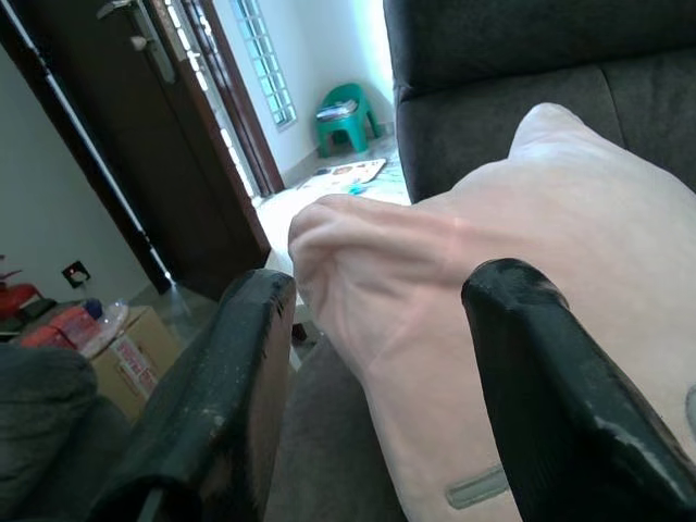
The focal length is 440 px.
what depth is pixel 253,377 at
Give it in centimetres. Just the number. 6.3
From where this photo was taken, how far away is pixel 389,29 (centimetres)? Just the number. 63.5
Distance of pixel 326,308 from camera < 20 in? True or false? true
